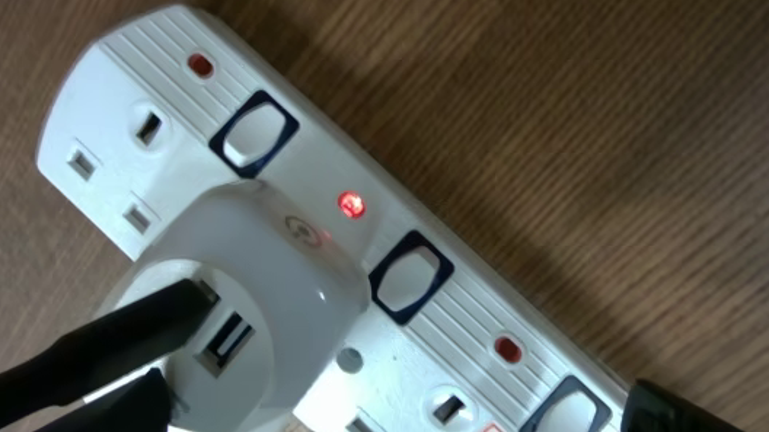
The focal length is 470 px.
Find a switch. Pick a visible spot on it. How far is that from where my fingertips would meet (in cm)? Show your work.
Where the fingertips would meet: at (396, 400), depth ≈ 9.5 cm
Switch: at (407, 280), depth ≈ 11.9 cm
Ahead = object depth - fingertip depth = 11.9 - 9.5 = 2.4 cm
Right of the fingertips ≈ 0.3 cm
Down from the fingertips ≈ -2.1 cm
Total distance = sqrt(ahead^2 + right^2 + down^2) = sqrt(2.4^2 + 0.3^2 + (-2.1)^2) = 3.2 cm
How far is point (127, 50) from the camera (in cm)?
12.5
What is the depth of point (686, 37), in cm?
11.5
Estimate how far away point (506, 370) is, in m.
0.119
